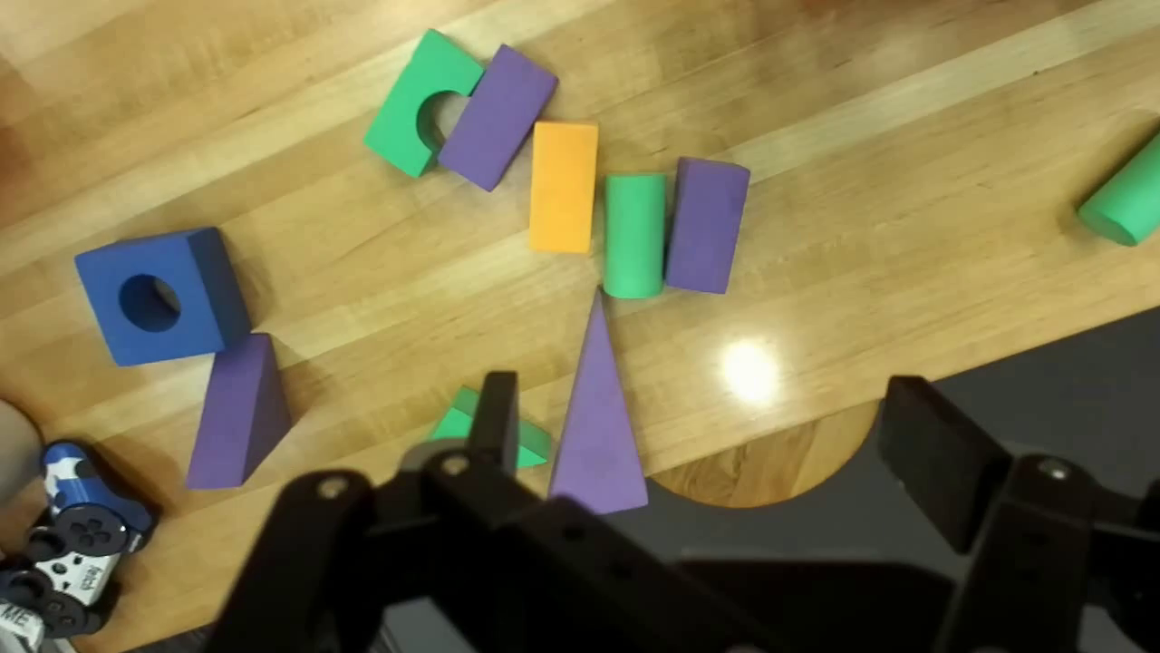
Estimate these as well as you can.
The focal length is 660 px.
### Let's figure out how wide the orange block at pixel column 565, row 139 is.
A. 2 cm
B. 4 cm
B. 4 cm

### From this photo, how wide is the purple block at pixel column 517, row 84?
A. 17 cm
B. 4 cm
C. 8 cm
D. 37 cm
B. 4 cm

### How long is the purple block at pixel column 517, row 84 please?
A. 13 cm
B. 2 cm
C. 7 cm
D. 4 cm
C. 7 cm

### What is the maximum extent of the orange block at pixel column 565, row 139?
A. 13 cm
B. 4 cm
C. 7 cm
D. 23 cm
C. 7 cm

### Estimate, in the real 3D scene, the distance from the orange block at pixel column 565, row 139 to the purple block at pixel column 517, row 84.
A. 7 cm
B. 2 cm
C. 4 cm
C. 4 cm

